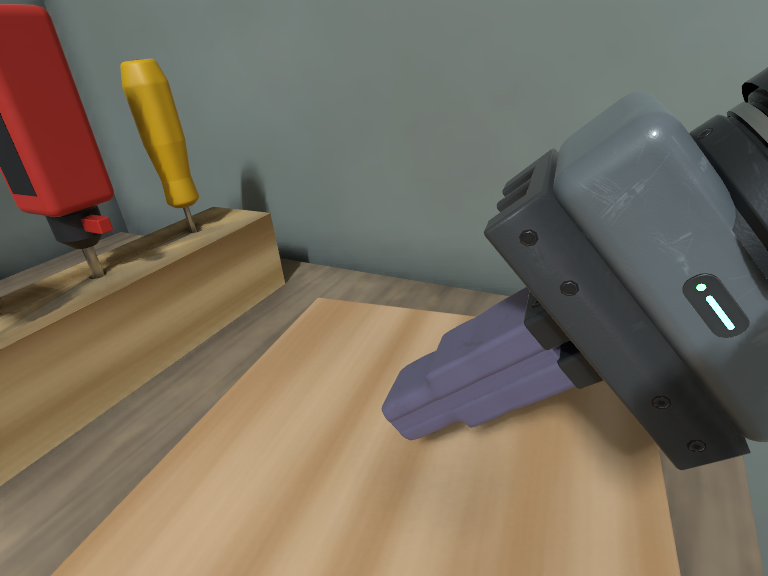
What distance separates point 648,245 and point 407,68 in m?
0.291

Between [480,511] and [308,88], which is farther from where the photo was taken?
[308,88]

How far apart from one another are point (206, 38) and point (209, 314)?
0.261 meters

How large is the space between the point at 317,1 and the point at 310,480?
347mm

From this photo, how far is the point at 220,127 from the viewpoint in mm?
467

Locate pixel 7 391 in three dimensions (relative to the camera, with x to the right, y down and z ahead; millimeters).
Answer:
(-200, 55, 244)

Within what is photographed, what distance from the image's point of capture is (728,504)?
0.674 ft

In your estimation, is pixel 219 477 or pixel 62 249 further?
pixel 62 249

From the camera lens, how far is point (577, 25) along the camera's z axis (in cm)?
28.9

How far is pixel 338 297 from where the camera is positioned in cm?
40.3

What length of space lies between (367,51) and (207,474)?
316 millimetres

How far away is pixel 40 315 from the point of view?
0.268 metres

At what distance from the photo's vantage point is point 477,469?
211 mm

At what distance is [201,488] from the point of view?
214mm

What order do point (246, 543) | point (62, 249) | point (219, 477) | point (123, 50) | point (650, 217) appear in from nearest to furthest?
point (650, 217)
point (246, 543)
point (219, 477)
point (123, 50)
point (62, 249)

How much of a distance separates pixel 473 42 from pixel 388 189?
0.134m

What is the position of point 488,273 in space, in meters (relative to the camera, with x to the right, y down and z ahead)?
(0.091, -0.013, 0.399)

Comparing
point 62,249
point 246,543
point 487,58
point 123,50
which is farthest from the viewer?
point 62,249

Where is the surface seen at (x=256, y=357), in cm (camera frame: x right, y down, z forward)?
(-9.2, 5.0, 33.4)

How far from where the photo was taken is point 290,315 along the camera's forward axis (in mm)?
382

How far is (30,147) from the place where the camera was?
0.249 m

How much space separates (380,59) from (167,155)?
176 millimetres

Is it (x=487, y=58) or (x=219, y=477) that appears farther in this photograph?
(x=487, y=58)
